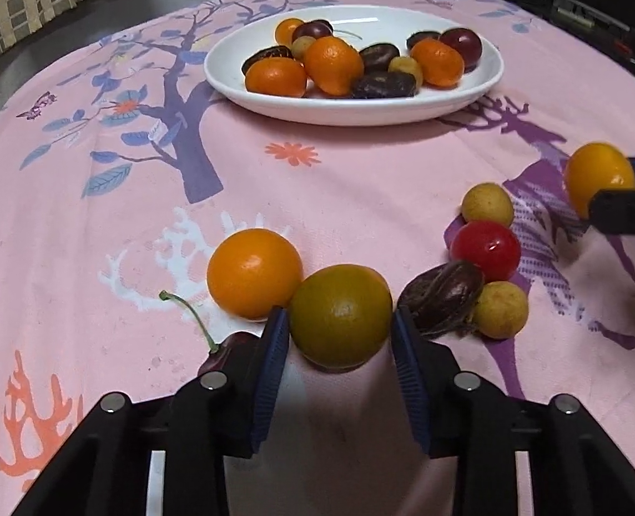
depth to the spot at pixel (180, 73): 288 mm
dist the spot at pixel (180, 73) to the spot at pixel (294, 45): 139 mm
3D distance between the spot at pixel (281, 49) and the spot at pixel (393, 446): 259 mm
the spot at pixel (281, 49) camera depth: 224 mm
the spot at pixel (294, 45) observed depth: 226 mm
